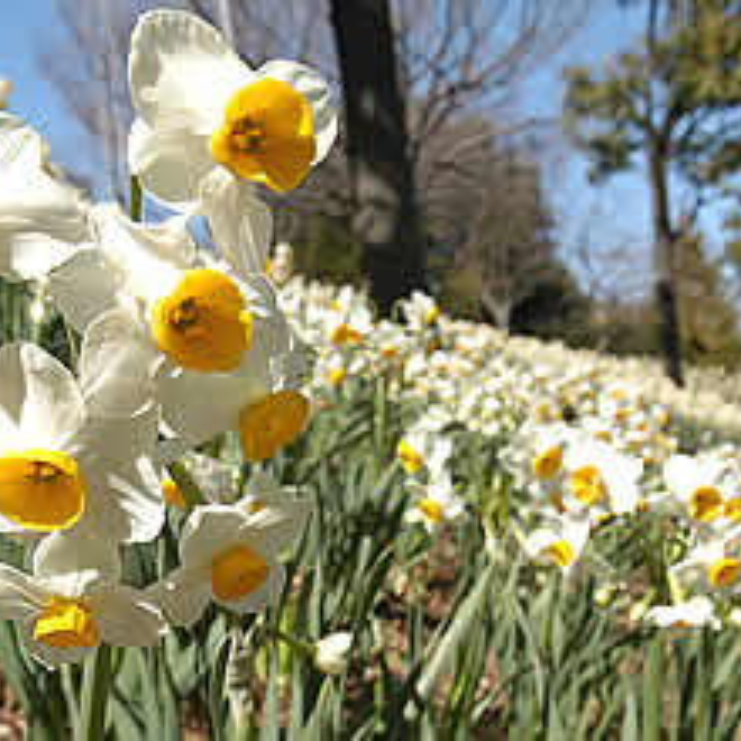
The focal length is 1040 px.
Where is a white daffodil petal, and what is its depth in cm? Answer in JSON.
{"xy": [119, 365], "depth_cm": 17.0}
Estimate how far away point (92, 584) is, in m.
0.175
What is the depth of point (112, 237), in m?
0.172
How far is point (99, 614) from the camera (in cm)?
17.6
